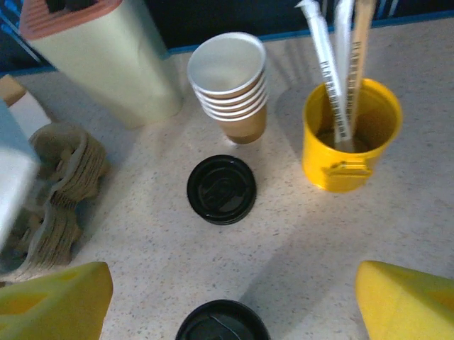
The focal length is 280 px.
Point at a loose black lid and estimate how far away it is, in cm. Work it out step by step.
Location: (221, 189)
Edge pixels: (186, 189), (256, 189)
Span in the image = 256 - 186 = 70 px
Real span ≈ 9.1 cm
Distance = focal length * real span / span in the image = 280 * 9.1 / 70 = 36.4 cm
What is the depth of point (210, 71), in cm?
33.6
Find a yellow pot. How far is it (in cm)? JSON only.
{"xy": [349, 142], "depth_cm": 31.9}
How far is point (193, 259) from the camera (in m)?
0.368
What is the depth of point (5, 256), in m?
0.364
